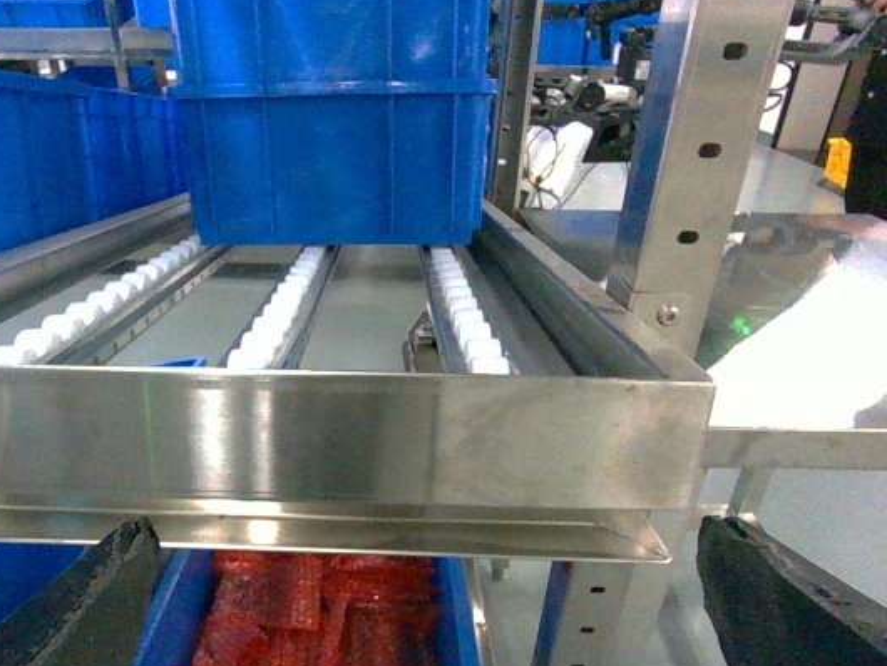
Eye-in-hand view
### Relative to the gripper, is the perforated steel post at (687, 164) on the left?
no

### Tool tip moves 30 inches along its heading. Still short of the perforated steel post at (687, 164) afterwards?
no

